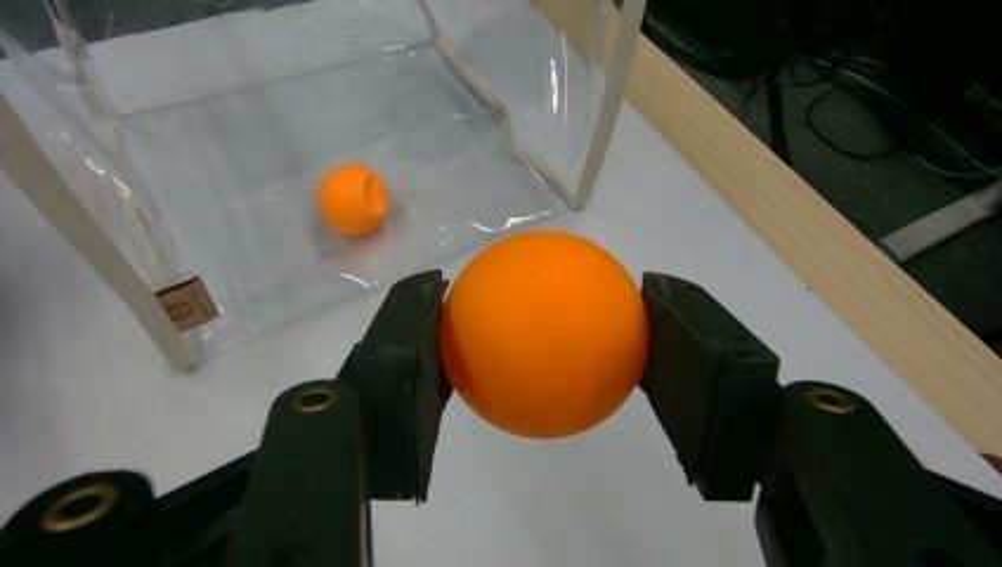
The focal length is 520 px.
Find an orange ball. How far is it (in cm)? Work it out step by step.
Position in the image: (353, 194)
Edge pixels: (322, 215), (383, 184)
Size in the image = sqrt((383 - 322)^2 + (215 - 184)^2) = 68 px
True size ≈ 3.8 cm
Depth = focal length * true size / size in the image = 520 * 3.8 / 68 = 29.1 cm
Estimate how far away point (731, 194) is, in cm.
38.2
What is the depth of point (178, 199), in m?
0.308
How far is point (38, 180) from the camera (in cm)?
14.9
